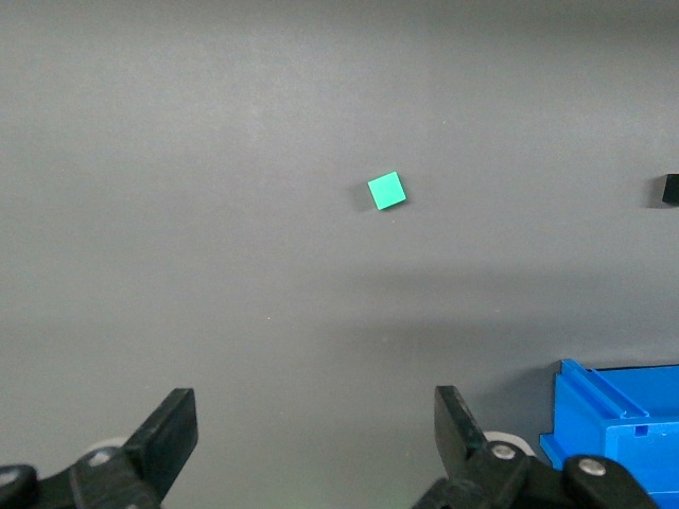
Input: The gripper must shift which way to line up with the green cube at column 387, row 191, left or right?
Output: right
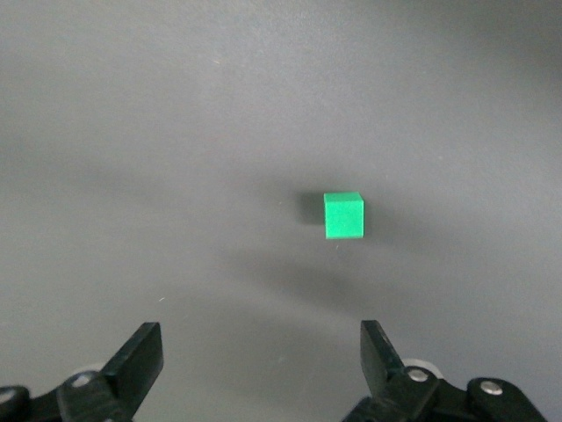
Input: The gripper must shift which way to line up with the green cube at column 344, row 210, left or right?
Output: right
